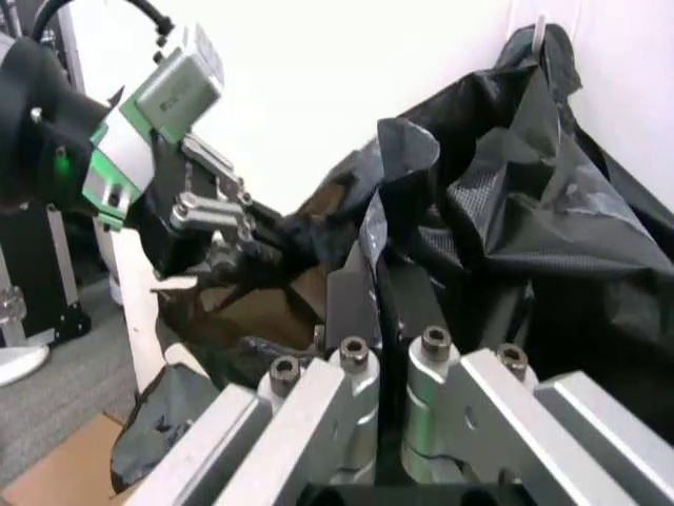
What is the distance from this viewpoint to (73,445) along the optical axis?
0.67 metres

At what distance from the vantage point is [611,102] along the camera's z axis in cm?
25.6

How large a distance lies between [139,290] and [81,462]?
0.26 m

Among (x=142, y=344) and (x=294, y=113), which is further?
(x=142, y=344)

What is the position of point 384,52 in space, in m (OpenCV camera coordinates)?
(0.051, -0.152, 0.339)

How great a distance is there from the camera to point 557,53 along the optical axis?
0.25 metres

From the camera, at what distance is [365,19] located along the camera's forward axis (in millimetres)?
343

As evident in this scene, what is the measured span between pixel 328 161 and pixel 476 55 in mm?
172

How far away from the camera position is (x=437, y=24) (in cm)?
31.0

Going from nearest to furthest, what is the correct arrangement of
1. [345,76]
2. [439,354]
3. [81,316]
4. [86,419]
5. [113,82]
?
1. [439,354]
2. [345,76]
3. [113,82]
4. [86,419]
5. [81,316]

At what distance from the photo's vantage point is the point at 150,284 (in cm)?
66.1

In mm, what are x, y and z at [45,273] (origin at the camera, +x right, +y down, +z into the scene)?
(-843, 41, 987)

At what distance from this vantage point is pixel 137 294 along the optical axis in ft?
2.24

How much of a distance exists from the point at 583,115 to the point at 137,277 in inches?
28.34

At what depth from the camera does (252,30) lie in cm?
41.4

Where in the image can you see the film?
[494,201]

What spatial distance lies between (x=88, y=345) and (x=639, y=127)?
125.7 cm

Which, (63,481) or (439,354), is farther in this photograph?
(63,481)
